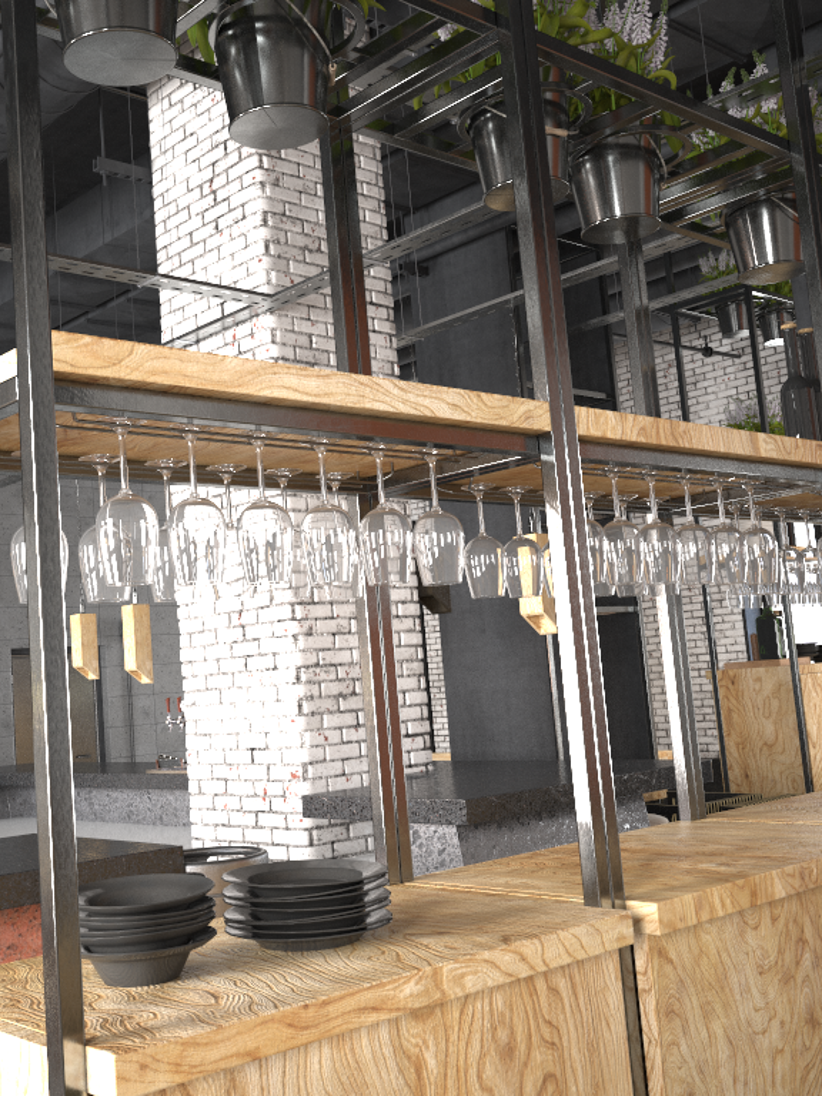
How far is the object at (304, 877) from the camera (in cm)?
231.4
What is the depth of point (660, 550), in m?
3.43
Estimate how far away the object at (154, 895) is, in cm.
210.3
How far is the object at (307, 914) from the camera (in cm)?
230.4
